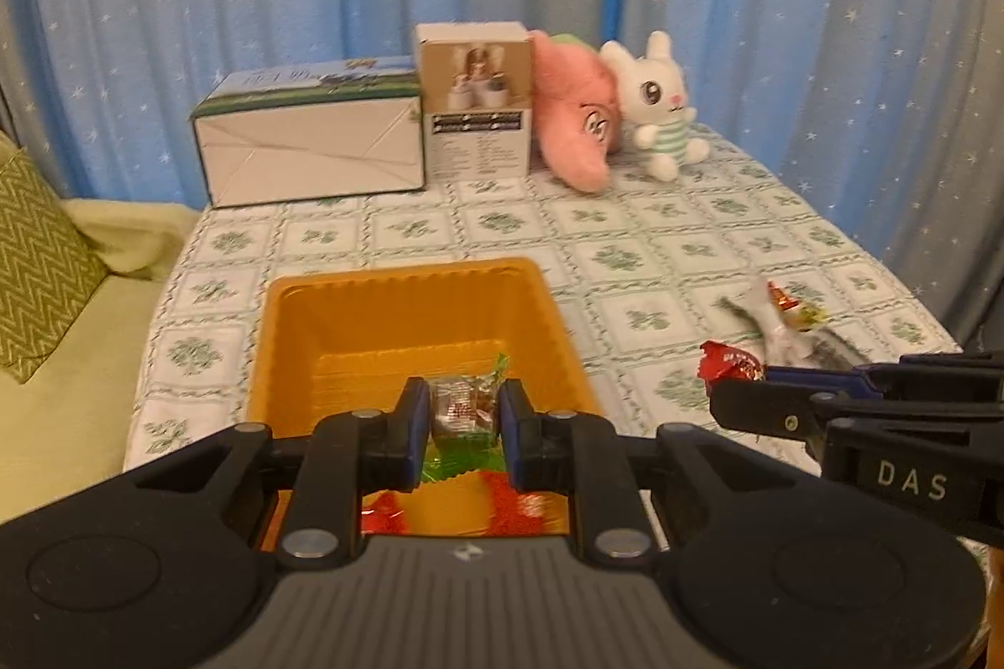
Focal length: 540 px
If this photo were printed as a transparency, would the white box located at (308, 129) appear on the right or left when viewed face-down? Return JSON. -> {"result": "right"}
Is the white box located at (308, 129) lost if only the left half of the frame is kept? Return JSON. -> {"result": "no"}
